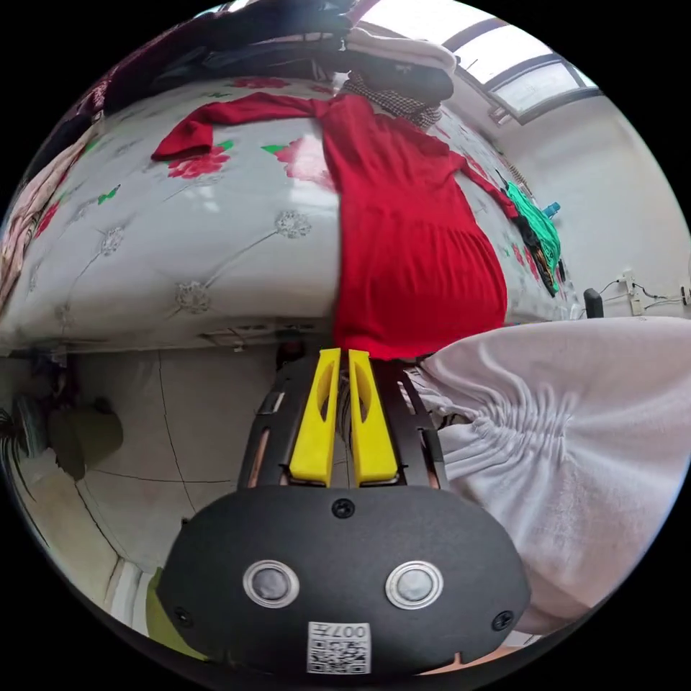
**How far does the camera sit from the point at 411,470, in metres?**
0.061 m.

**How far does the camera sit from the point at 316,310, in metres?**
0.244 m.

**How far does the camera sit from the point at 408,232, in metres?**
0.249 m.

**How far does the camera sit from the point at 314,451, in metres?**
0.067 m.

**How far does the camera sit from the point at 309,214, in metres?**
0.200 m.

**How far does the camera sit from the point at 175,299, in metres?**
0.163 m.

**What is the distance between the camera and the point at 271,435, in metres?**
0.070 m.

